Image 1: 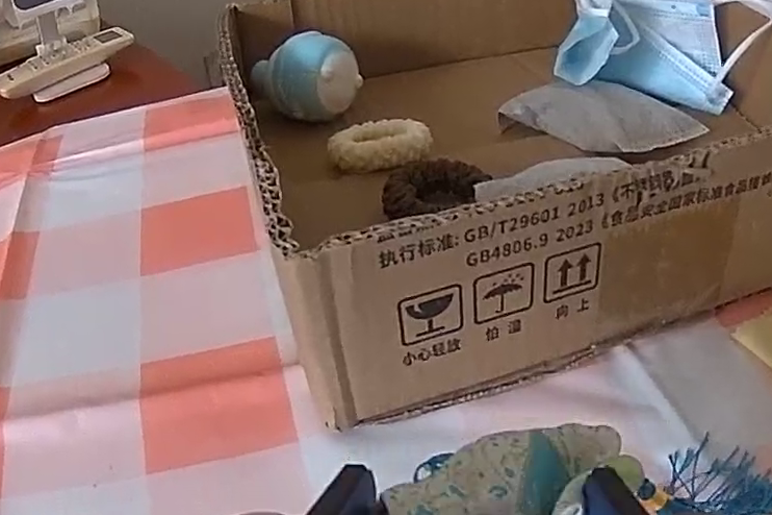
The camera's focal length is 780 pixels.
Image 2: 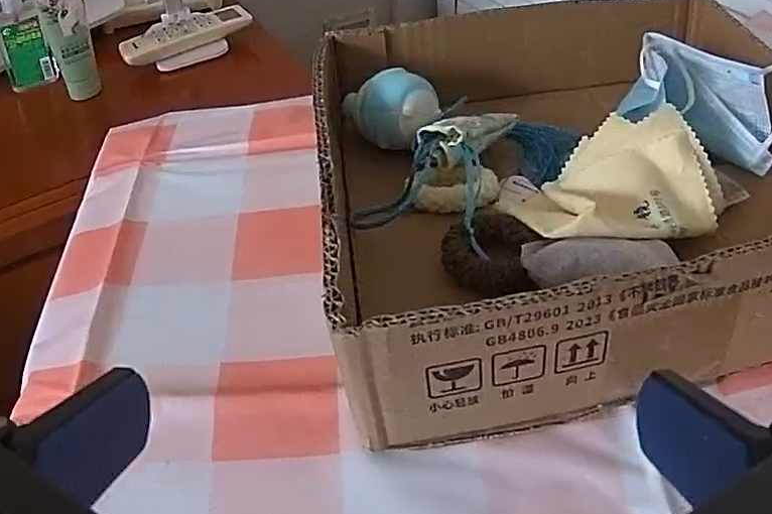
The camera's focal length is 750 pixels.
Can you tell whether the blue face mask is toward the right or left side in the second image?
right
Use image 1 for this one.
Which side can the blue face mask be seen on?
right
